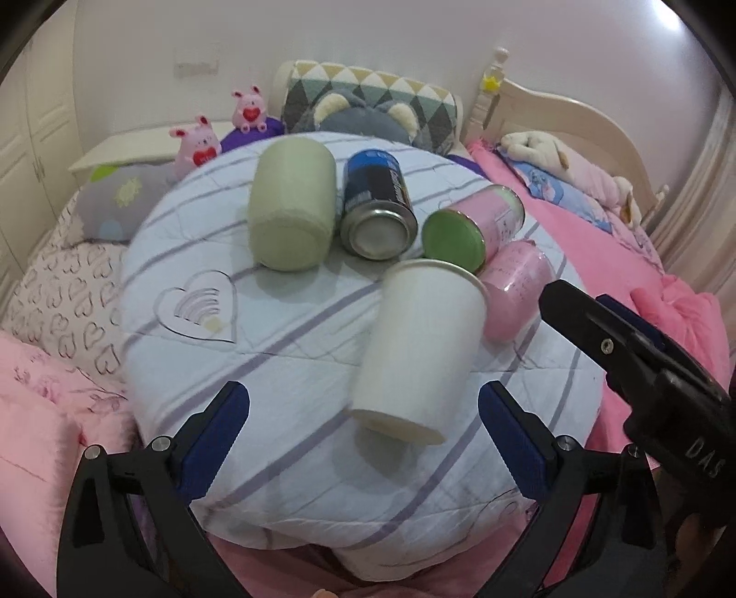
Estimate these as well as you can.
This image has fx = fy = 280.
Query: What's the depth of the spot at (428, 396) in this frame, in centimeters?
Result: 12.0 centimeters
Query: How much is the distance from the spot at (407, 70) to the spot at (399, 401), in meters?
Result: 1.262 meters
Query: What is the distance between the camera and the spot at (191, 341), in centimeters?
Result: 16.1 centimeters
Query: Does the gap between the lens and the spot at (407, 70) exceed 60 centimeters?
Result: yes
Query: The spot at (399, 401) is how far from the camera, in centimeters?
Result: 12.0 centimeters
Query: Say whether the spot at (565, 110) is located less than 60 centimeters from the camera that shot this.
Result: no
